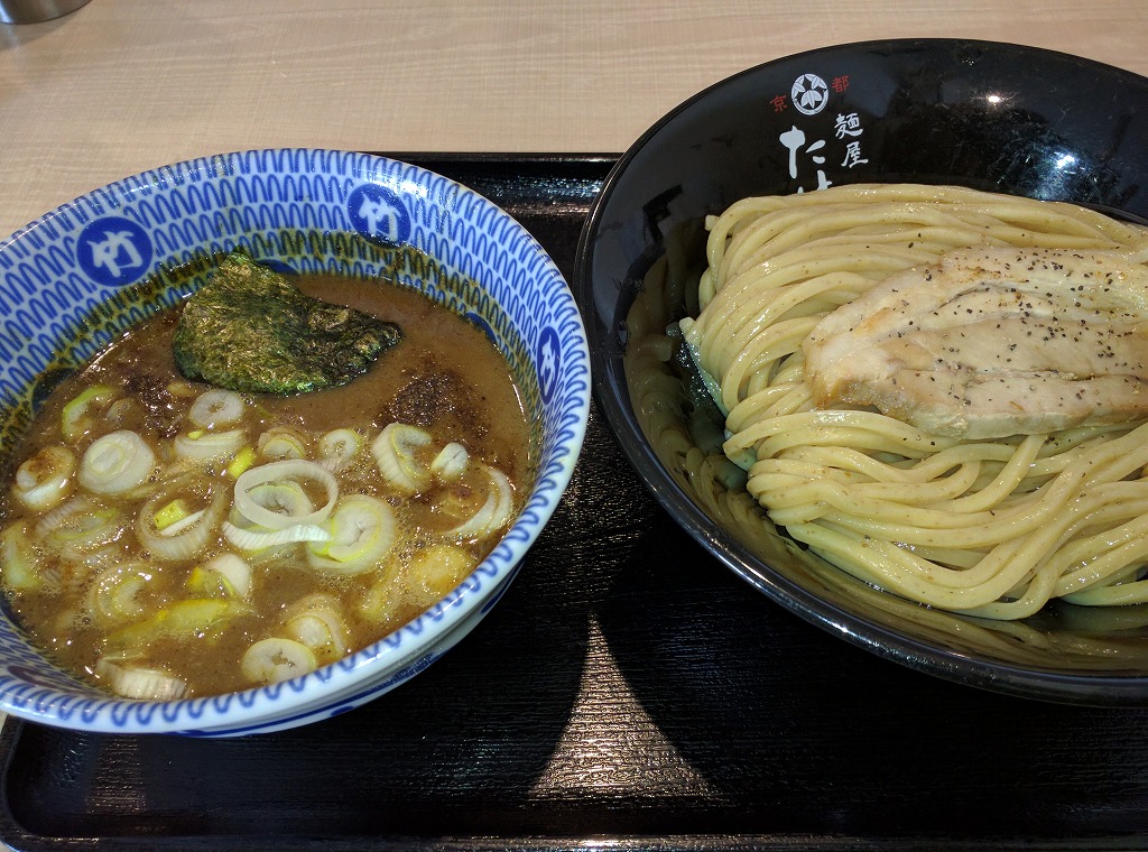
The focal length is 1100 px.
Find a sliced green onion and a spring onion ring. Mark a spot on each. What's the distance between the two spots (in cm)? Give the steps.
Sliced green onion: at (178, 622), depth ≈ 27.0 cm
Spring onion ring: at (284, 475), depth ≈ 29.2 cm
Gap across the image ≈ 4.0 cm
Depth gap = 29.2 - 27.0 = 2.2 cm
Distance = √(gap across the image² + depth gap²) = √(4.0² + 2.2²) = 4.6 cm
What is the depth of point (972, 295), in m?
0.343
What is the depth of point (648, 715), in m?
0.299
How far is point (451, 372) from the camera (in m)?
0.317
